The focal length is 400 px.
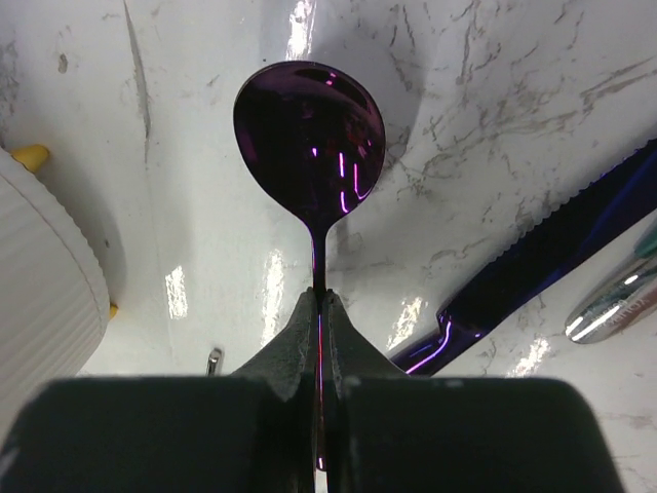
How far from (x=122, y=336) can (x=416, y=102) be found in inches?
8.23

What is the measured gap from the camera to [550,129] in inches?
4.11

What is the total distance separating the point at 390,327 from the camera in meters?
0.163

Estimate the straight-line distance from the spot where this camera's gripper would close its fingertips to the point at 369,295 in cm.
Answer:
2.0

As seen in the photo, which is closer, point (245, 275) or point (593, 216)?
point (593, 216)

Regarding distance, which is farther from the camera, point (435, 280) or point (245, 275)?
point (245, 275)

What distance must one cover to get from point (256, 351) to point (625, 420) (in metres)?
0.160

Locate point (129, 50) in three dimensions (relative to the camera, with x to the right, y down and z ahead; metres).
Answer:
(-0.062, -0.062, 0.126)

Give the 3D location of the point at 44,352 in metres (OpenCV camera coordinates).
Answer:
(-0.106, 0.039, 0.149)

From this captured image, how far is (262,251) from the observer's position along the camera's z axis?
0.160 meters

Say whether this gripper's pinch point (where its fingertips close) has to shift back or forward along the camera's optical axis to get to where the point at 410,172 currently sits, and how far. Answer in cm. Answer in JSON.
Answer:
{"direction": "back", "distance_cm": 2.6}

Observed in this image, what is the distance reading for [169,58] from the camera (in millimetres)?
124

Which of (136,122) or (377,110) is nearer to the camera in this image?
(377,110)

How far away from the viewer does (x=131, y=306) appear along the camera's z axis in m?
0.210

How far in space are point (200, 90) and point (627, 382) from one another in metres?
0.180

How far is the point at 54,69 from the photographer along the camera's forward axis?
0.455 feet

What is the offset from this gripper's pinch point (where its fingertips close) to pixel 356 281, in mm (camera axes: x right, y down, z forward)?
(13, -8, 5)

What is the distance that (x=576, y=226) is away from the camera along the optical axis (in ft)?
0.371

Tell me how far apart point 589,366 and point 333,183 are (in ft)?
0.382

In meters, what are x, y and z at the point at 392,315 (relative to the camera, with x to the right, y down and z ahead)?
(0.026, 0.027, 0.159)

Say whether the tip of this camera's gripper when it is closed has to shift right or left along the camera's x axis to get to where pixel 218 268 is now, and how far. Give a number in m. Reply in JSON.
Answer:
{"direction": "left", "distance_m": 0.045}

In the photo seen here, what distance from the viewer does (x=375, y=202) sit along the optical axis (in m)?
0.132

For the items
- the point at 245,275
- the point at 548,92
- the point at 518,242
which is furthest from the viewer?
the point at 245,275

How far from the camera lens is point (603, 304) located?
0.128 m

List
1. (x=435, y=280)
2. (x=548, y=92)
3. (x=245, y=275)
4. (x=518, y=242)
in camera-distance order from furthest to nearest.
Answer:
(x=245, y=275) → (x=435, y=280) → (x=518, y=242) → (x=548, y=92)

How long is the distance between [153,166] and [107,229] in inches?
1.95

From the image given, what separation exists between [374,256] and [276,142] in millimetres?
56
